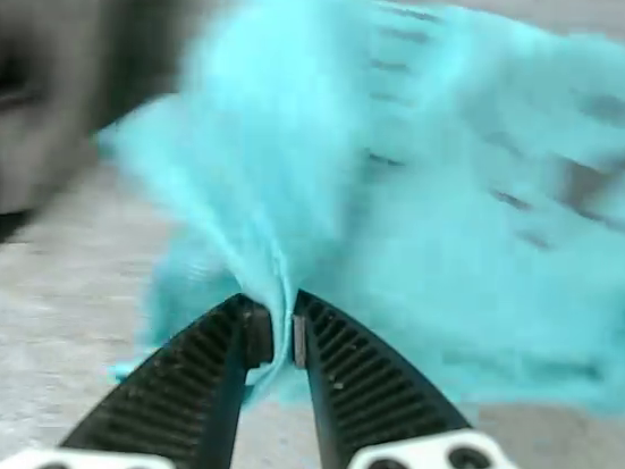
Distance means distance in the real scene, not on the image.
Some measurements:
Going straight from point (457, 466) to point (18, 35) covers 14.5 cm.
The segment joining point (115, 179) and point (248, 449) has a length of 13.4 cm.
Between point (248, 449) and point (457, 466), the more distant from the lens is point (248, 449).
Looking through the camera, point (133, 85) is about 16.1 cm away.
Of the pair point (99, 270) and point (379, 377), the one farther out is point (99, 270).
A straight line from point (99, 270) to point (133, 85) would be 7.1 cm long.
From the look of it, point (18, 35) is 13.7 cm from the camera.
